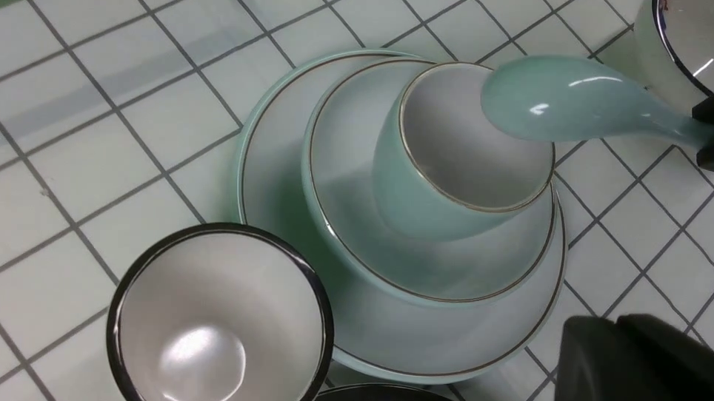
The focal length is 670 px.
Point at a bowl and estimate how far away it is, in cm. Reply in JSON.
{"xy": [221, 330], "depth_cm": 28.5}
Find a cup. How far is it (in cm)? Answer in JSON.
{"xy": [458, 174], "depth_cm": 33.5}
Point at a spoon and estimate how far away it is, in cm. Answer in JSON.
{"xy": [553, 97], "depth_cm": 26.8}
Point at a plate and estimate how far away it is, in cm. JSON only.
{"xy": [464, 271], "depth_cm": 32.4}
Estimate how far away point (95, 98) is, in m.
0.32
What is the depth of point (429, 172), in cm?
34.4
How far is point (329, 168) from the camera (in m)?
0.32
